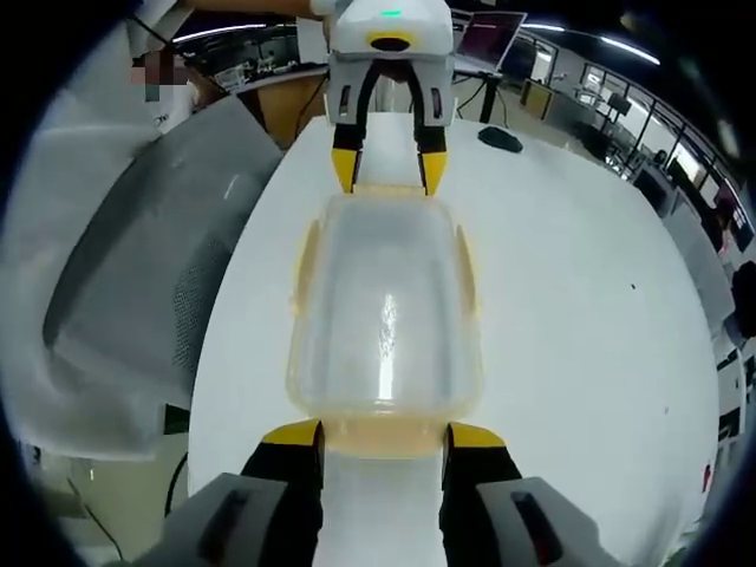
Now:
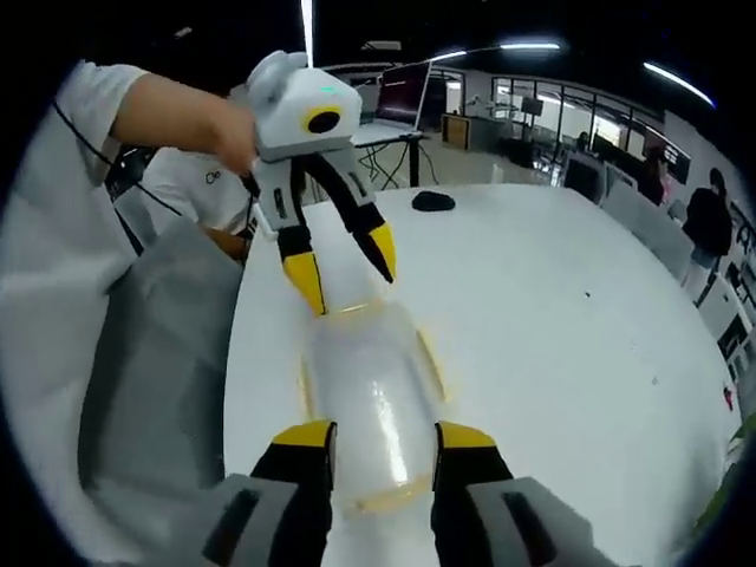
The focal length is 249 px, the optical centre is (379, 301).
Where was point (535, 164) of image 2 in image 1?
[607, 160]
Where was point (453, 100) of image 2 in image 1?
[540, 70]
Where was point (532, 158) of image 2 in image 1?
[606, 153]
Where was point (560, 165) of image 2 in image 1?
[631, 171]
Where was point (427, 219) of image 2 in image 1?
[489, 152]
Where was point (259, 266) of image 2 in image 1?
[307, 147]
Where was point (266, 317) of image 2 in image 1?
[297, 191]
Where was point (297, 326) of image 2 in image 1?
[326, 203]
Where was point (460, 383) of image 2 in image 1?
[485, 304]
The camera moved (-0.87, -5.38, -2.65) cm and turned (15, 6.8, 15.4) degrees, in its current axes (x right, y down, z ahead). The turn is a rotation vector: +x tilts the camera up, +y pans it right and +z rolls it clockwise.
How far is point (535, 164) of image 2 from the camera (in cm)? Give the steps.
Match in image 1: (607, 160)
Lens distortion: too large to triangulate
Depth ≈ 368.3 cm
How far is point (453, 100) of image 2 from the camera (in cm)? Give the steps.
Match in image 1: (540, 70)
Lens distortion: too large to triangulate
Depth ≈ 399.6 cm
